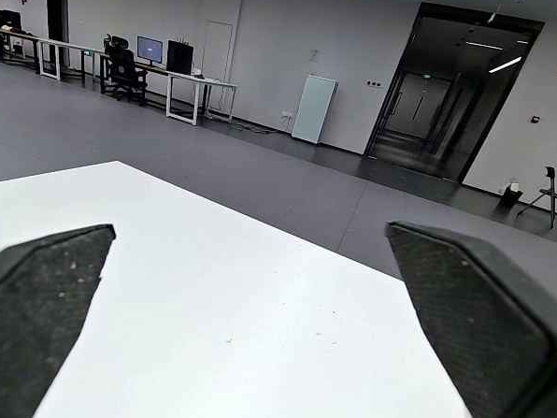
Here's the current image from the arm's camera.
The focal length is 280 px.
Prompt: Is the spot at pixel (104, 389) less than 0.086 meters from the camera?
Response: no

Prompt: depth of the spot at pixel (29, 226)
Response: about 0.340 meters

Prompt: Where along the depth axis is the spot at pixel (364, 416), counting from the camera?
Response: about 0.233 meters

Prompt: Is the distance from the camera to the spot at pixel (362, 388) greater than the distance to the spot at pixel (71, 307)?
Response: yes

Prompt: How far does the camera sit from the spot at pixel (222, 410)?
Response: about 0.208 meters

Prompt: How far off is the spot at pixel (104, 389) from the spot at pixel (29, 226)?
Response: about 0.257 meters

Prompt: So how far away from us is the spot at pixel (3, 250) in this picture?
Response: about 0.060 meters

